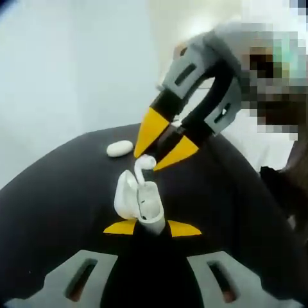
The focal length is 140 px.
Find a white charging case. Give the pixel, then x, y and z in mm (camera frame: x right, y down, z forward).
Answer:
(147, 207), at (-5, 44, 108)

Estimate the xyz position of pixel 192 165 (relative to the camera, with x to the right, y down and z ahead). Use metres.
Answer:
(0.065, 0.019, 0.221)

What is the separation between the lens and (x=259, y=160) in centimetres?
62.0

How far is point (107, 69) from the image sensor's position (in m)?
0.578

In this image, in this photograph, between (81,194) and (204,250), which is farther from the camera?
(81,194)

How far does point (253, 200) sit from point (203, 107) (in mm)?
121

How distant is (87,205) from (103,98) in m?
0.636

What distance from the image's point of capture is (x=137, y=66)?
1.866ft

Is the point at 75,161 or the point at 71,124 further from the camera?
the point at 71,124

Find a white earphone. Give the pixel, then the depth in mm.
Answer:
(143, 164), 138 mm

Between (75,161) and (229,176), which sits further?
(75,161)

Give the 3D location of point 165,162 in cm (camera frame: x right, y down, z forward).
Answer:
(1.1, 0.9, 13.9)

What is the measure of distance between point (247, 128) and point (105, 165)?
658mm

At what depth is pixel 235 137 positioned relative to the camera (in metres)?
0.591

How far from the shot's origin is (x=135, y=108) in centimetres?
66.5

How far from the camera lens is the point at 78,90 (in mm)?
629

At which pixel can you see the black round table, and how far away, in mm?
(46, 199), 174 mm

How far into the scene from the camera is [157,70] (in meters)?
0.572

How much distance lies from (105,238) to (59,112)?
0.698 m

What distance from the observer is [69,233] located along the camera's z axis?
113 mm
